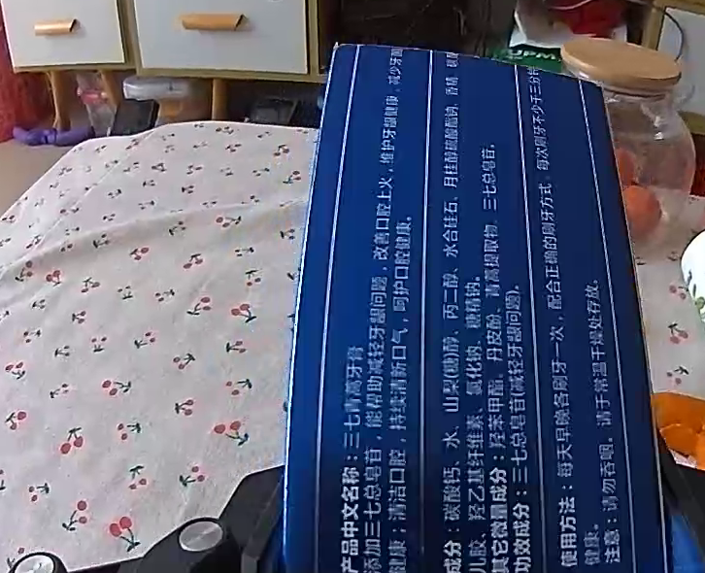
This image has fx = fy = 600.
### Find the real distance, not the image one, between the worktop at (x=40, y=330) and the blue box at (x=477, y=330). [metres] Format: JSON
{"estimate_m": 0.348}

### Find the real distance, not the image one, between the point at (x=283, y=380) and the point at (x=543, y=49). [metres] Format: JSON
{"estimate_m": 0.782}

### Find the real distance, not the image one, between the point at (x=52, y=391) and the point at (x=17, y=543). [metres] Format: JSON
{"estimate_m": 0.097}

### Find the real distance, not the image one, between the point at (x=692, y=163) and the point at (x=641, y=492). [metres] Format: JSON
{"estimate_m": 0.363}

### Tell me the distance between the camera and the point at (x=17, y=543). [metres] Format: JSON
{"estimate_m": 0.244}

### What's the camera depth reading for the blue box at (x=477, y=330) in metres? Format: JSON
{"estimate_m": 0.094}

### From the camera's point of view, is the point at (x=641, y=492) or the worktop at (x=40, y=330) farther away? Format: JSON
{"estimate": "worktop at (x=40, y=330)"}

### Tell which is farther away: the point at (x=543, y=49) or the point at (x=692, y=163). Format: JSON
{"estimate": "point at (x=543, y=49)"}

